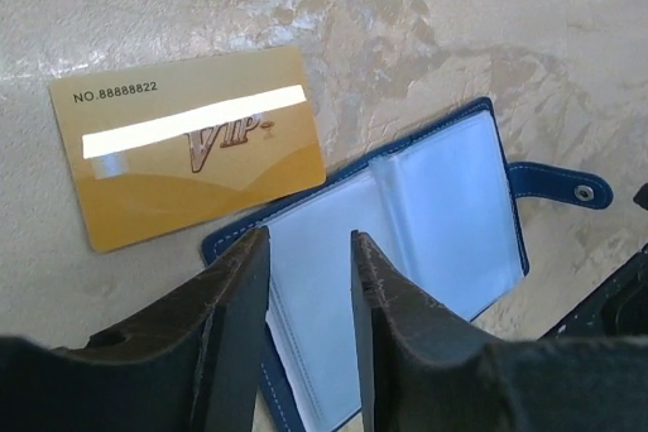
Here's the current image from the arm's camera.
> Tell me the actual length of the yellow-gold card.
About 86 millimeters
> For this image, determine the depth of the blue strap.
About 259 millimeters
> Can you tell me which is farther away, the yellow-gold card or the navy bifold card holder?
The navy bifold card holder
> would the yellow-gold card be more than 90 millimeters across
No
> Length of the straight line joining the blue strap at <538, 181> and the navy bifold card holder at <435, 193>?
About 74 millimeters
